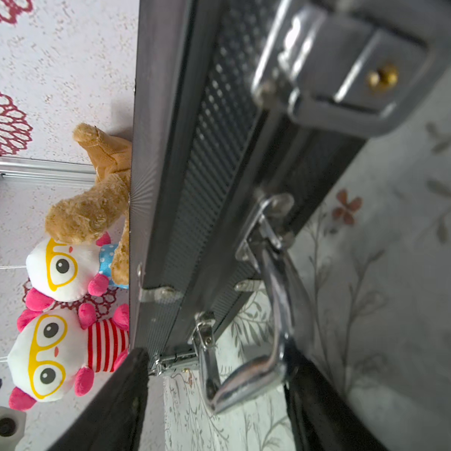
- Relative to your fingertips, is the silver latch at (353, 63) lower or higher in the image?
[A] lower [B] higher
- B
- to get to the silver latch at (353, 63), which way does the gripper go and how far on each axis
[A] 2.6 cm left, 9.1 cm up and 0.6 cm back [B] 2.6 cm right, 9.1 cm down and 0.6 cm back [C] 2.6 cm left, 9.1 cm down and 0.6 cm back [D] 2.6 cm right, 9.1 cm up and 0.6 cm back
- D
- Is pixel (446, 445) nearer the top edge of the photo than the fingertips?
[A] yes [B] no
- B
